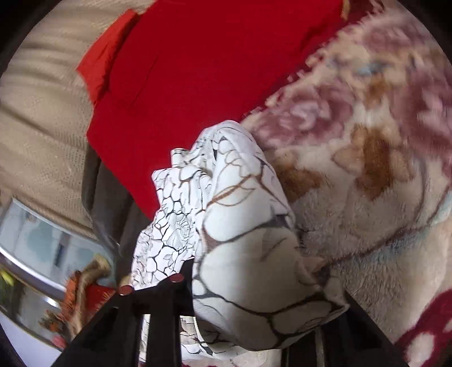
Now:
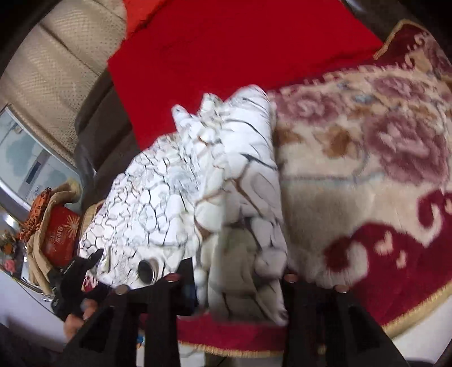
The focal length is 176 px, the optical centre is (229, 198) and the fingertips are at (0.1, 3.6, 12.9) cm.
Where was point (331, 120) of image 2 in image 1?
[346, 119]
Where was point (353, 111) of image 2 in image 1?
[367, 94]
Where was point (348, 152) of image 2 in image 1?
[395, 172]
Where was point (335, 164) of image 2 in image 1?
[384, 208]
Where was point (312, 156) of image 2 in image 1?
[344, 206]
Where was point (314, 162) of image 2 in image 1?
[349, 218]
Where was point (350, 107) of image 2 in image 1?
[360, 89]
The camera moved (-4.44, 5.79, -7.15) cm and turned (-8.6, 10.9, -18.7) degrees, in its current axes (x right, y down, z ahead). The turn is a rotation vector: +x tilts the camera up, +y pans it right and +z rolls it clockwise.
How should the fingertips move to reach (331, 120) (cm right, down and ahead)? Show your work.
Match in image 1: (346, 119)
Lens distortion: too large to triangulate
Depth ~ 20.4 cm
Right of the camera ~ 14.9 cm
Down from the camera ~ -11.4 cm
Offset = (right, down, depth) - fingertips = (14.9, -11.4, 20.4) - (0.1, 3.6, 12.9) = (14.8, -15.0, 7.5) cm
Between the fingers? no
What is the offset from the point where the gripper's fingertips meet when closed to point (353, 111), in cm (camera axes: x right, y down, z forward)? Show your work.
Match in image 1: (367, 94)
Lens distortion: too large to triangulate
Depth ~ 19.0 cm
Right of the camera ~ 18.7 cm
Down from the camera ~ -13.1 cm
Offset = (right, down, depth) - fingertips = (18.7, -13.1, 19.0) - (0.1, 3.6, 12.9) = (18.6, -16.7, 6.1) cm
Between the fingers? no
